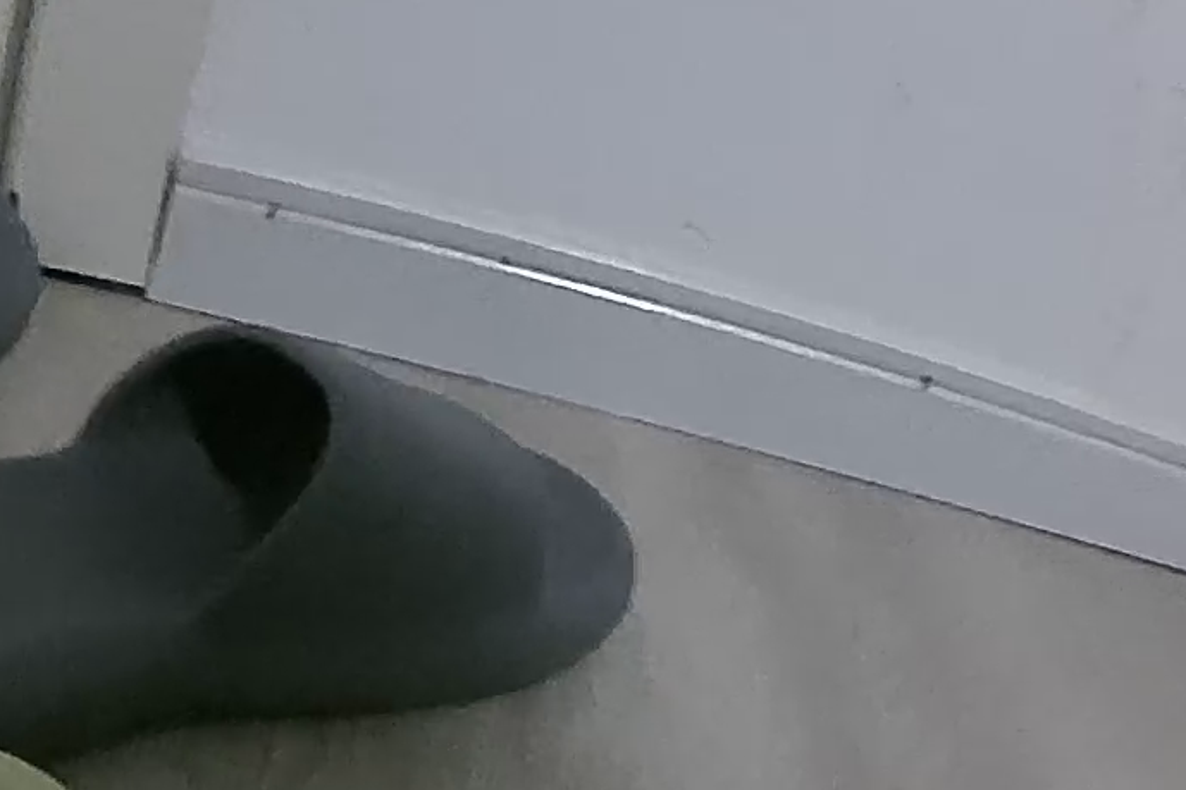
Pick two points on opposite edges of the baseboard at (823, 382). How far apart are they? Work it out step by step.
Physical size: about 5.6 cm
Opposite edges: (802, 461), (836, 335)
Size in the image = sqrt((836 - 802)^2 + (461 - 335)^2) = 131 px
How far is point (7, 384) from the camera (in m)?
0.398
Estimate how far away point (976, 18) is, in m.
0.476
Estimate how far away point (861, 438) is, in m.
0.549
